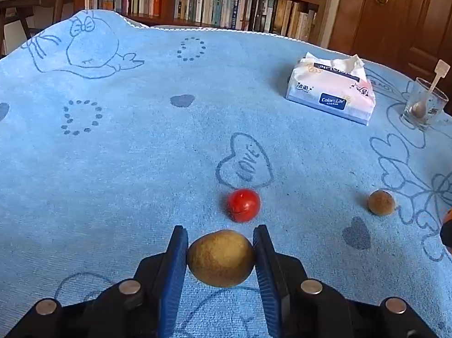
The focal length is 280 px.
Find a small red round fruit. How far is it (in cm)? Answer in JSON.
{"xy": [244, 203], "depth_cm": 21.4}
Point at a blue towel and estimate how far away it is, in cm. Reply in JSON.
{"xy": [109, 133], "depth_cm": 27.8}
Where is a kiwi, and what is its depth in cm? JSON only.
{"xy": [221, 257], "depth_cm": 10.6}
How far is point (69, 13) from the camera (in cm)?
167.7
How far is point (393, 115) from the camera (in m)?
0.414
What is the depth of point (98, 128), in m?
0.279
